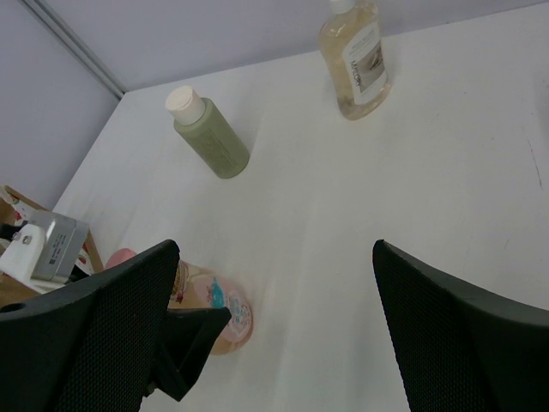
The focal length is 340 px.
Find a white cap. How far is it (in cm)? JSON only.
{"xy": [185, 105], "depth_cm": 45.7}
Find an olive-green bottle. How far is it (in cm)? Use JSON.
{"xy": [201, 124], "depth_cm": 47.7}
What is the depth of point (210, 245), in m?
0.51
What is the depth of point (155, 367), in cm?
23.5
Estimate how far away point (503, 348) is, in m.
0.06
